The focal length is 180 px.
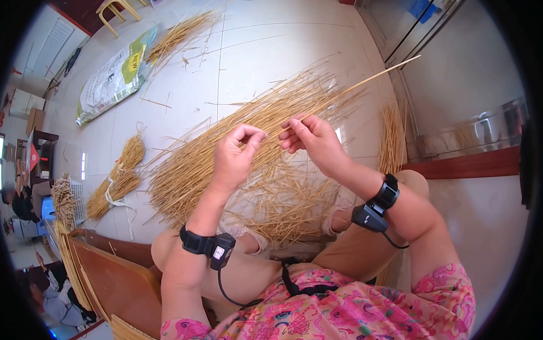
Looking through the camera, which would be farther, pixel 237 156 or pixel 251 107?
pixel 251 107

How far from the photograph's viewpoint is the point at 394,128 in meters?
0.660

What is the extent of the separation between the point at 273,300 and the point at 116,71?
1.419 meters

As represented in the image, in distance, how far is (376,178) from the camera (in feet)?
0.802

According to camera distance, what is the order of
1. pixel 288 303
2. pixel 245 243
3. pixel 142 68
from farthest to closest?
pixel 142 68 > pixel 245 243 > pixel 288 303

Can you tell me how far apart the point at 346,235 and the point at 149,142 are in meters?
0.947

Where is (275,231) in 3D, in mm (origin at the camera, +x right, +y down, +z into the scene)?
(17, 239, 667)

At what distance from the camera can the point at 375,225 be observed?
251 millimetres

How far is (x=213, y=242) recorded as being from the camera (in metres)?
0.273

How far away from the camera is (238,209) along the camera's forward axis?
27.38 inches

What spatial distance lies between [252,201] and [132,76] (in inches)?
40.29

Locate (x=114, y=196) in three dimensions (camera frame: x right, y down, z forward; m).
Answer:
(-0.864, 0.157, 0.685)

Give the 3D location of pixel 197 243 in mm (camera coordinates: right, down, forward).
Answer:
(-123, 125, 262)

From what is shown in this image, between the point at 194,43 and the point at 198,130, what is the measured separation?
57.4 cm

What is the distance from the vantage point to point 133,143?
2.247ft

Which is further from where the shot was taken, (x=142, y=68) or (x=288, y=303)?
(x=142, y=68)

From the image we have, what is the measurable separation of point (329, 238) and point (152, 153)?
2.980ft

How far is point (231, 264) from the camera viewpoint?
15.30 inches

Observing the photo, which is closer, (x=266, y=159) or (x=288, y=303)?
(x=288, y=303)

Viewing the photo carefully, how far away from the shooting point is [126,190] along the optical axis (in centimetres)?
70.9

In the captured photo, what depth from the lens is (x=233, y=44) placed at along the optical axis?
0.754 meters

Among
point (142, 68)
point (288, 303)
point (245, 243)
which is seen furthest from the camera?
point (142, 68)

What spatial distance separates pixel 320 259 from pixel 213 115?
2.297 feet
